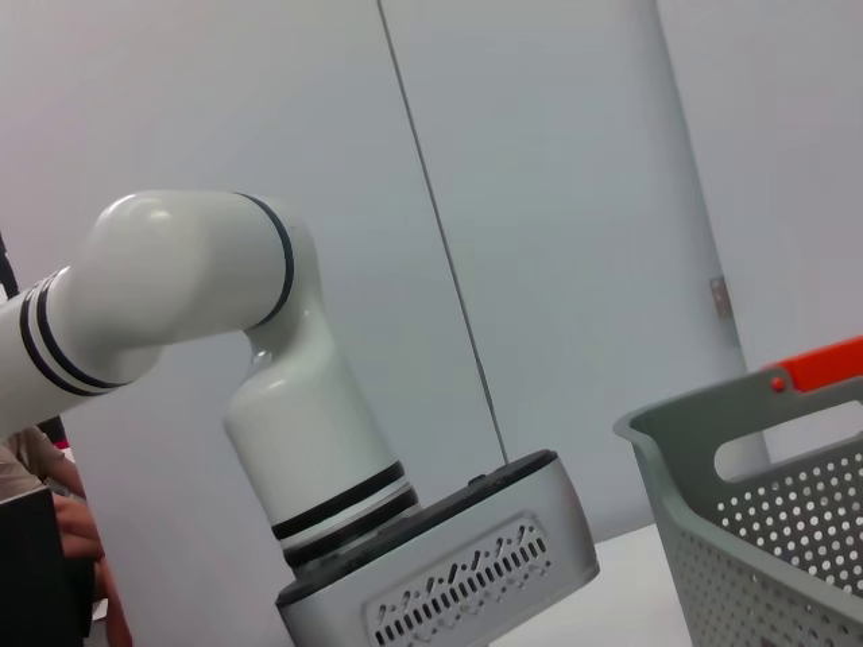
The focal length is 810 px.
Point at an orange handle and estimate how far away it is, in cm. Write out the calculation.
Position in the image: (838, 363)
Edge pixels: (819, 350), (830, 385)
Span in the image = sqrt((830 - 819)^2 + (385 - 350)^2) = 37 px
Real span: about 2.3 cm
Depth = focal length * real span / span in the image = 810 * 2.3 / 37 = 50.4 cm
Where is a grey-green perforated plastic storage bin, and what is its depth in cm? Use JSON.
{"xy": [796, 529], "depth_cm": 52.6}
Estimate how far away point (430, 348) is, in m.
0.818
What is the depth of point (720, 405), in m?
0.517
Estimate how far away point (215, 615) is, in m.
0.797
